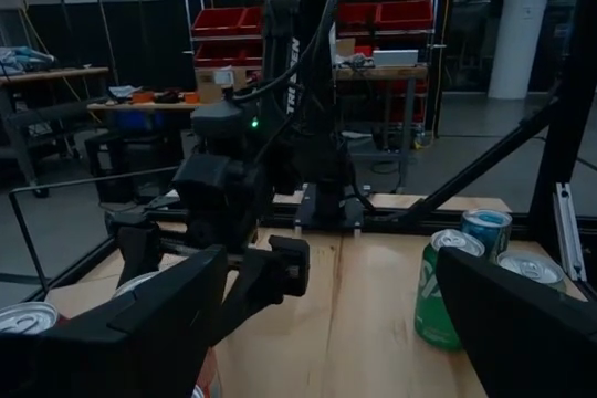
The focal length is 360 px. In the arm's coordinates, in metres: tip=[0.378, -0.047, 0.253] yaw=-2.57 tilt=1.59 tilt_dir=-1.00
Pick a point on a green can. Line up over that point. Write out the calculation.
Green can: at (431, 324)
Spot straight below the gripper: below the picture
Error right in the picture: about 0.130 m
Error up in the picture: about 0.230 m
Picture right, in the arm's axes = (cos(yaw), sin(yaw)) = (cos(-2.57), sin(-2.57)) = (-0.841, -0.541)
Picture up, in the arm's axes = (-sin(yaw), cos(yaw)) = (0.541, -0.841)
Move = error right * picture right + error up * picture up = 0.130 * (-0.841, -0.541) + 0.230 * (0.541, -0.841) = (0.015, -0.264) m
New position = tip + move = (0.378, -0.047) + (0.015, -0.264) = (0.393, -0.311) m
Length of the move = sqrt(0.015^2 + (-0.264)^2) = 0.264 m
Lined up to begin with (within 0.02 m)? 0.264 >= 0.02, so no
